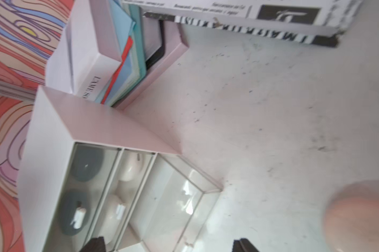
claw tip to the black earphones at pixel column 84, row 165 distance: 12.2 cm
